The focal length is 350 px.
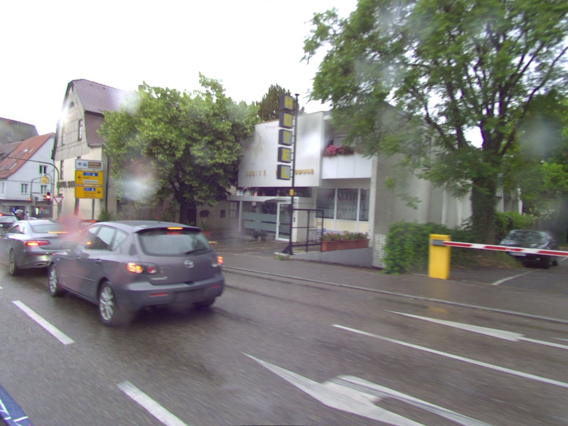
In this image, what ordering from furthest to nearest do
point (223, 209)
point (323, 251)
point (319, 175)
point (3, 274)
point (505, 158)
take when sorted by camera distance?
point (223, 209) → point (319, 175) → point (323, 251) → point (505, 158) → point (3, 274)

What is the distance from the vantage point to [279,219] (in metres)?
21.2

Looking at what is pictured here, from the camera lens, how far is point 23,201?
45315 mm

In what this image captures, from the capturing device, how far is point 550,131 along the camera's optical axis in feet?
38.6

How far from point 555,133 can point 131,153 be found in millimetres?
20326

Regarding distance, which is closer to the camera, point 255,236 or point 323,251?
point 323,251

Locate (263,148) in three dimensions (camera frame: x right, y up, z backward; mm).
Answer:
(-1319, 3957, -22199)

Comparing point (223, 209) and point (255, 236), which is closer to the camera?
point (255, 236)

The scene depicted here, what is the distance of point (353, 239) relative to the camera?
15762mm

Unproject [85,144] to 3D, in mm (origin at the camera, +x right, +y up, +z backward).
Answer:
(-15788, 5323, -27685)

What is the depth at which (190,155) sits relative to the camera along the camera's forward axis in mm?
20779

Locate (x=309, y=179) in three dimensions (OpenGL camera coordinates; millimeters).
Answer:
(1360, 1814, -19528)

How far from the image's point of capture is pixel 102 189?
24857 millimetres

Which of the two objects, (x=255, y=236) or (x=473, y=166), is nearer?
(x=473, y=166)

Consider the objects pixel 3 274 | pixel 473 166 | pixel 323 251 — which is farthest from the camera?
pixel 323 251

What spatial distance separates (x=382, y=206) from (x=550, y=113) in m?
7.30

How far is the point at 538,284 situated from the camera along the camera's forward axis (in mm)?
7589

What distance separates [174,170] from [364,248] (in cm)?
1163

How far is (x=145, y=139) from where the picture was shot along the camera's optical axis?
1852 centimetres

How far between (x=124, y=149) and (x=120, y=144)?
0.81m

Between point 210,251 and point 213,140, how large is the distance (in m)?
16.5

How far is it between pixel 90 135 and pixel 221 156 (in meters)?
13.9

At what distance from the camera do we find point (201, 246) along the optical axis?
5.66 metres
